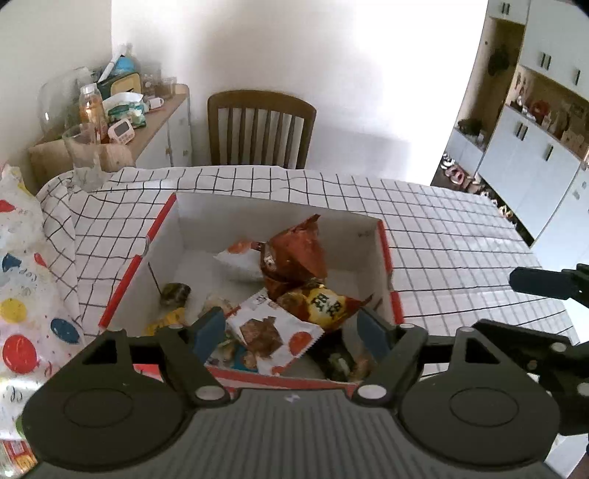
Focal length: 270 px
Please report the distance between the lens and the brown bag at [294, 254]. In centimeters, please. Round it. Digits only.
29

Please report the distance between the lens and the table at [441, 220]. In centimeters, please. Round it. Digits only.
54

Please report the distance between the lens and the yellow pack at [324, 301]. In centimeters, please. Round it. Digits only.
28

Please report the distance between the lens and the surface at [470, 110]. In centimeters, please. Round it. Digits only.
234

Please report the distance between the lens and the box at [382, 243]. In centimeters, please. Round it. Digits only.
31

Please report the distance between the lens and the chair at [261, 129]. In centimeters, please. Round it. Digits only.
107

From where this photo was taken, how far away is the surface at [308, 107] (centimeters)? Round it. Digits only.
94

